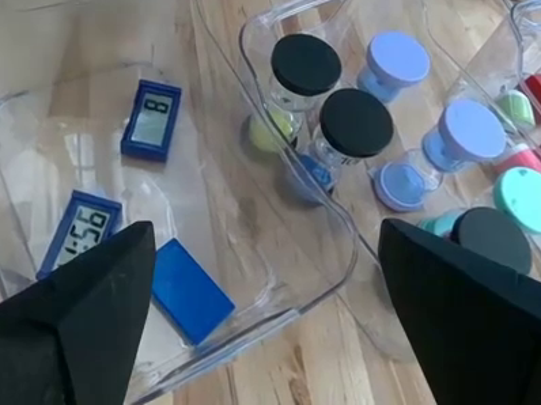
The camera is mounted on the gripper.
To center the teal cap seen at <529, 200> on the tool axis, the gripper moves 17.0 cm to the right and 6.1 cm down.
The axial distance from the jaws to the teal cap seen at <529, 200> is 14.7 cm.
